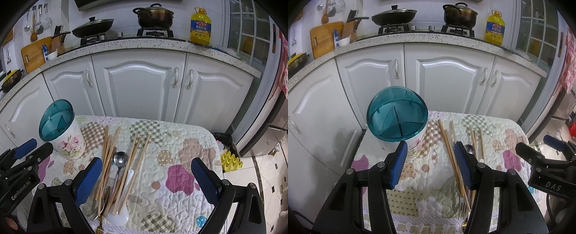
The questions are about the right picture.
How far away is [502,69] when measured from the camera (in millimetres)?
462

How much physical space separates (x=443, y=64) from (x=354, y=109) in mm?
703

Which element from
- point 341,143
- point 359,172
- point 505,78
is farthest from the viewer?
point 341,143

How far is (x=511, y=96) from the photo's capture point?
578 millimetres

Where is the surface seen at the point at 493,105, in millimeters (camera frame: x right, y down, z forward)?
(413, -80, 638)

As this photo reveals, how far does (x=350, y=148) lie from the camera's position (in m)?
0.66

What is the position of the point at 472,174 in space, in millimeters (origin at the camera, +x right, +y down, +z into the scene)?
(30, 41, 70)

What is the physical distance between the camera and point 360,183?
60 millimetres

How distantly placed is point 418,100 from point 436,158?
14.8 cm

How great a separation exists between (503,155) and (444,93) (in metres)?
0.43

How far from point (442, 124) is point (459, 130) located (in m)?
0.06

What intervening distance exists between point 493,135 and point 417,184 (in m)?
0.28

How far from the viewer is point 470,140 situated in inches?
12.22

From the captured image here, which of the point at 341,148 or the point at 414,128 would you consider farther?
the point at 341,148

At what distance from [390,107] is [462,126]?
0.23 meters

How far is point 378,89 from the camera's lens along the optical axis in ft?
1.92

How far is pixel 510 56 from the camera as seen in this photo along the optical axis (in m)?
0.38

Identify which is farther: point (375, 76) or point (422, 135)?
point (375, 76)

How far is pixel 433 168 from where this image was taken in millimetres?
247

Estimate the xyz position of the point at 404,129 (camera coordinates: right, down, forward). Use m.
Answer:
(-0.049, 0.022, 0.208)

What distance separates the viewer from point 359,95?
614 mm

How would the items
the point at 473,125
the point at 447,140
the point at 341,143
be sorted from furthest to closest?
1. the point at 341,143
2. the point at 473,125
3. the point at 447,140
